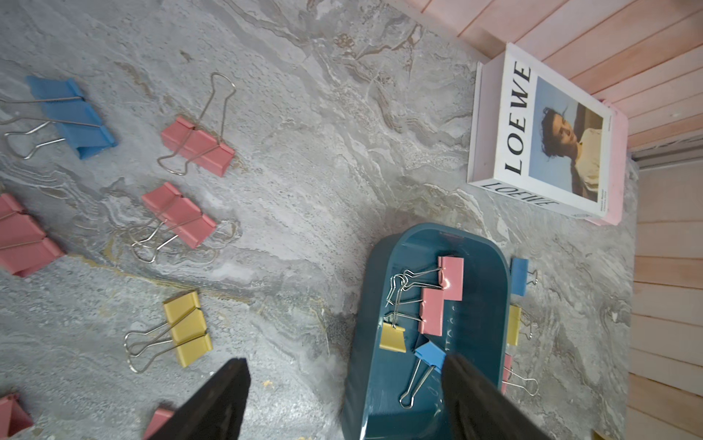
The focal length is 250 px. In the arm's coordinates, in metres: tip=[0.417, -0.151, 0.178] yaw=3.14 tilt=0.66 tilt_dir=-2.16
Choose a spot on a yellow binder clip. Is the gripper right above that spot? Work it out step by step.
Yellow binder clip: pixel (191, 343)
Where the gripper would land: (281, 290)
Gap right in the picture ≈ -0.073 m
Gap up in the picture ≈ -0.031 m
Picture right, in the arm's axes = (cos(yaw), sin(yaw)) = (cos(3.14), sin(3.14)) = (-1.000, 0.002)
Picture up, in the arm's axes = (-sin(yaw), cos(yaw)) = (-0.002, -1.000)
Move = gap right * picture right + gap up * picture up = -0.073 * (-1.000, 0.002) + (-0.031) * (-0.002, -1.000) = (0.073, 0.031) m
Goal = tip + move = (0.417, -0.151) + (0.073, 0.031) = (0.490, -0.120) m
Distance to move = sqrt(0.073^2 + 0.031^2) = 0.079 m
Lined up (within 0.02 m)? 0.079 >= 0.02, so no
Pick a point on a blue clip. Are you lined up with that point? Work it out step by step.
Blue clip: pixel (518, 263)
Where the gripper would land: (281, 290)
Gap right in the picture ≈ 0.337 m
Gap up in the picture ≈ 0.013 m
Picture right, in the arm's axes = (cos(yaw), sin(yaw)) = (cos(3.14), sin(3.14)) = (-1.000, 0.002)
Picture up, in the arm's axes = (-sin(yaw), cos(yaw)) = (-0.002, -1.000)
Move = gap right * picture right + gap up * picture up = 0.337 * (-1.000, 0.002) + 0.013 * (-0.002, -1.000) = (-0.337, -0.012) m
Goal = tip + move = (0.417, -0.151) + (-0.337, -0.012) = (0.080, -0.163) m
Distance to move = sqrt((-0.337)^2 + (-0.012)^2) = 0.337 m
Lined up (within 0.02 m)? 0.337 >= 0.02, so no
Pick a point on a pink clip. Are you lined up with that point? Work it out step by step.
Pink clip: pixel (450, 264)
Where the gripper would land: (281, 290)
Gap right in the picture ≈ 0.199 m
Gap up in the picture ≈ 0.016 m
Picture right, in the arm's axes = (cos(yaw), sin(yaw)) = (cos(3.14), sin(3.14)) = (-1.000, 0.002)
Picture up, in the arm's axes = (-sin(yaw), cos(yaw)) = (-0.002, -1.000)
Move = gap right * picture right + gap up * picture up = 0.199 * (-1.000, 0.002) + 0.016 * (-0.002, -1.000) = (-0.199, -0.016) m
Goal = tip + move = (0.417, -0.151) + (-0.199, -0.016) = (0.218, -0.167) m
Distance to move = sqrt((-0.199)^2 + (-0.016)^2) = 0.200 m
Lined up (within 0.02 m)? 0.200 >= 0.02, so no
